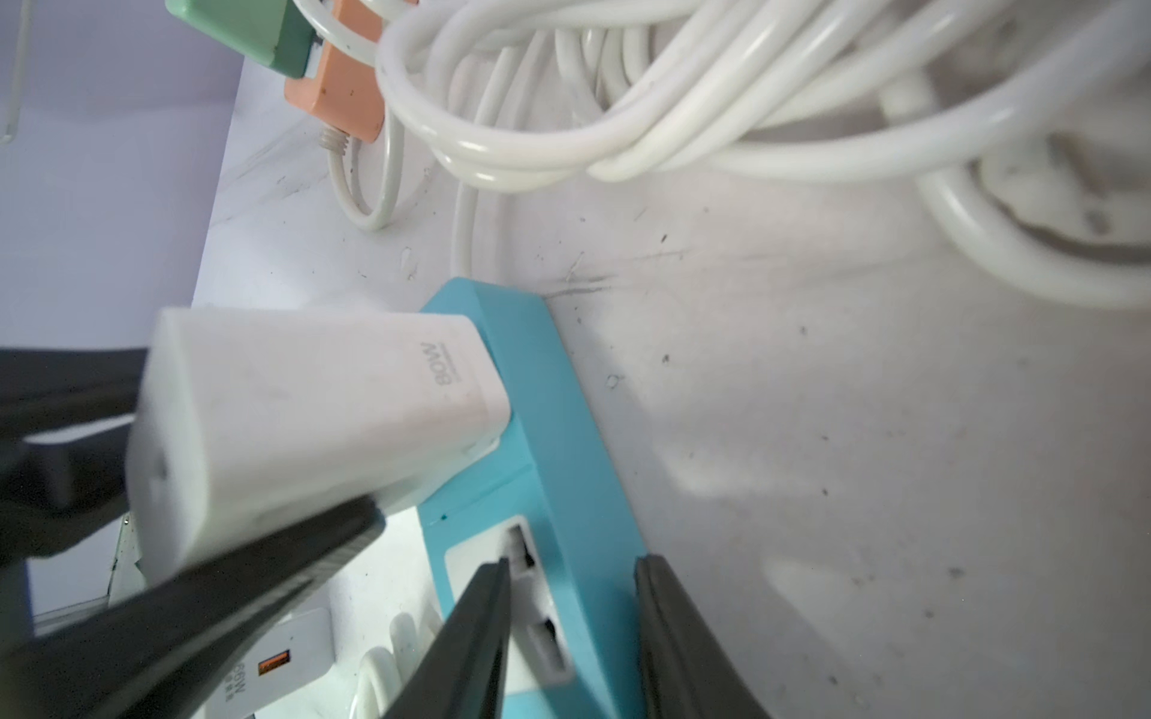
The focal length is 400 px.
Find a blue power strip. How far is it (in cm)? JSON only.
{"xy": [549, 477], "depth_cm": 9.7}
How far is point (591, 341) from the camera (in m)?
0.126
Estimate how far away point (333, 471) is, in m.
0.066
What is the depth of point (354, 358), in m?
0.075
